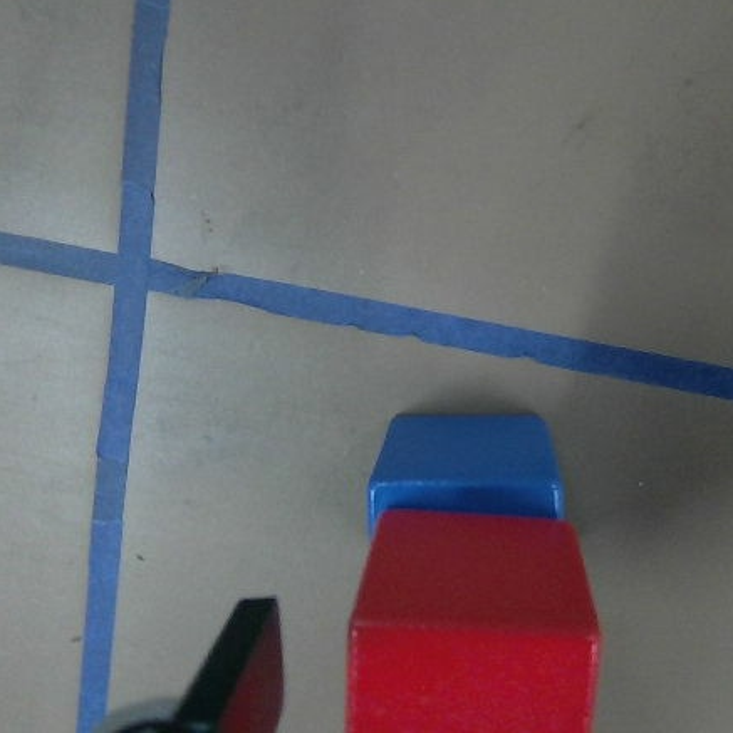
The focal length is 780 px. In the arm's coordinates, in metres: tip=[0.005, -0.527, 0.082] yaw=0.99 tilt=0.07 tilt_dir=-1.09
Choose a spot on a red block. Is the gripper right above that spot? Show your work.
Red block: pixel (475, 631)
Going straight down, the gripper lands at: (512, 611)
Offset right in the image ≈ -0.008 m
Offset up in the image ≈ 0.001 m
Image right, in the arm's axes = (cos(yaw), sin(yaw)) = (cos(0.99), sin(0.99)) = (0.549, 0.836)
Image up, in the arm's axes = (-sin(yaw), cos(yaw)) = (-0.836, 0.549)
Move = offset right × image right + offset up × image up = -0.008 × (0.549, 0.836) + 0.001 × (-0.836, 0.549) = (-0.005, -0.006) m
Goal = tip + move = (0.005, -0.527) + (-0.005, -0.006) = (0.000, -0.533) m
Distance to move = √((-0.005)² + (-0.006)²) = 0.008 m
Lined up (within 0.02 m)? 0.008 < 0.02, so yes
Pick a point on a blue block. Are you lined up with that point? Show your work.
Blue block: pixel (453, 463)
Going straight down, the gripper lands at: (512, 611)
Offset right in the image ≈ -0.014 m
Offset up in the image ≈ 0.014 m
Image right, in the arm's axes = (cos(yaw), sin(yaw)) = (cos(0.99), sin(0.99)) = (0.549, 0.836)
Image up, in the arm's axes = (-sin(yaw), cos(yaw)) = (-0.836, 0.549)
Move = offset right × image right + offset up × image up = -0.014 × (0.549, 0.836) + 0.014 × (-0.836, 0.549) = (-0.019, -0.004) m
Goal = tip + move = (0.005, -0.527) + (-0.019, -0.004) = (-0.014, -0.531) m
Distance to move = √((-0.019)² + (-0.004)²) = 0.019 m
Lined up (within 0.02 m)? 0.019 < 0.02, so yes
